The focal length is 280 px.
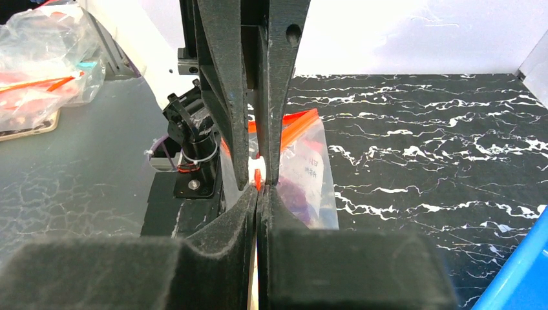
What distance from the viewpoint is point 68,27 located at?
656 millimetres

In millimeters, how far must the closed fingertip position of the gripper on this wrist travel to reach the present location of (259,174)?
10

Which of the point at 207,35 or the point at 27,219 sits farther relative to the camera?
the point at 27,219

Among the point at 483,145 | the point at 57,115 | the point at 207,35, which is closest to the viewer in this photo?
the point at 207,35

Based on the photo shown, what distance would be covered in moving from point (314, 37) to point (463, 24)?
344 millimetres

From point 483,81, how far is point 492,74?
0.152 ft

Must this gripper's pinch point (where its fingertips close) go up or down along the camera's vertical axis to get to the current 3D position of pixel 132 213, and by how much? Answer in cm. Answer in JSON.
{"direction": "down", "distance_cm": 7.4}

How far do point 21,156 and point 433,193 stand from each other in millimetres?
771

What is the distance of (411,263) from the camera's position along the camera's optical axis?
32 mm

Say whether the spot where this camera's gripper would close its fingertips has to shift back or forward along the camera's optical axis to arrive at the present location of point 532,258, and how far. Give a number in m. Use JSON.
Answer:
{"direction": "forward", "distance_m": 0.138}

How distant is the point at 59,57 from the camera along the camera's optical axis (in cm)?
61.8

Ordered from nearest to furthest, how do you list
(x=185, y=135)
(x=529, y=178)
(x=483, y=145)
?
1. (x=185, y=135)
2. (x=529, y=178)
3. (x=483, y=145)

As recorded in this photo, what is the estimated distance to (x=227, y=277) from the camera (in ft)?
0.198

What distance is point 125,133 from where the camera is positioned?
575 millimetres

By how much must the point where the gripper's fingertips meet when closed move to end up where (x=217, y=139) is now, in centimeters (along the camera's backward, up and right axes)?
(-37.9, 5.1, -9.9)

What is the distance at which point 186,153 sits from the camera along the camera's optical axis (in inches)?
19.11

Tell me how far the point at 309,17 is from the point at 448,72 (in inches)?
15.23

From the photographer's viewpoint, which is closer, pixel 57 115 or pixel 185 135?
pixel 185 135

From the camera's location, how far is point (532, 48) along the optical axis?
2.259 ft

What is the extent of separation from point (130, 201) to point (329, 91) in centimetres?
47.9

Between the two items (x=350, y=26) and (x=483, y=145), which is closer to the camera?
(x=483, y=145)

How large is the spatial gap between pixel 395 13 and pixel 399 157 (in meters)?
0.337

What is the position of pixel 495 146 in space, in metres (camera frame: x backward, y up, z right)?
(-0.551, 0.023, 0.439)

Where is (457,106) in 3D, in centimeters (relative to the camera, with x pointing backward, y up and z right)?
(-62.7, 11.5, 41.3)

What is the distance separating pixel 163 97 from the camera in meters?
0.412

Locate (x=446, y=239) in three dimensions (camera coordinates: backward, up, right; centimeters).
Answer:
(-42.9, -12.7, 26.7)

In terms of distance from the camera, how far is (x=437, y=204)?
468mm
